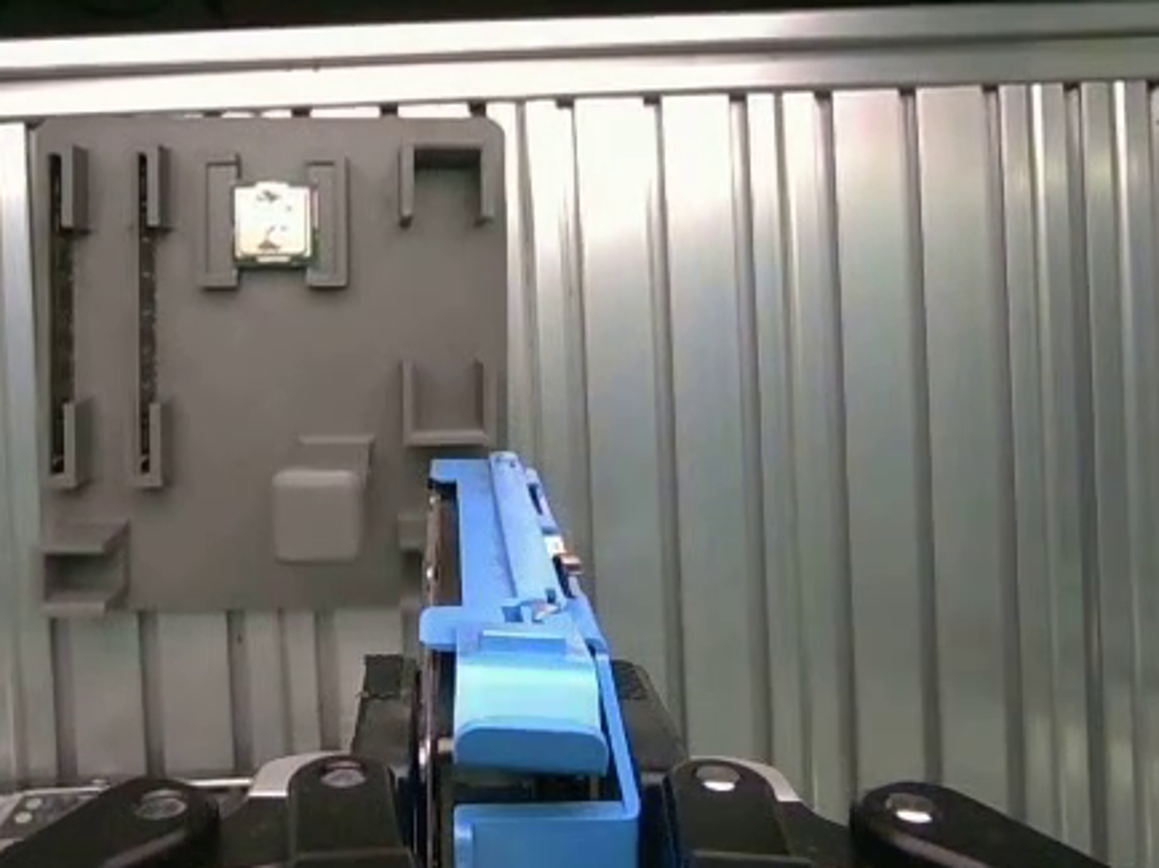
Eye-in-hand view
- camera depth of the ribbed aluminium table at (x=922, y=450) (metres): 0.48
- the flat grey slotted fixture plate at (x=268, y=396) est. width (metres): 0.20
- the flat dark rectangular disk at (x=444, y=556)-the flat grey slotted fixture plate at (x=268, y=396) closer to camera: flat dark rectangular disk
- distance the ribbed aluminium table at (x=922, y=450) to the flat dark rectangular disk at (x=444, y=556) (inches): 14
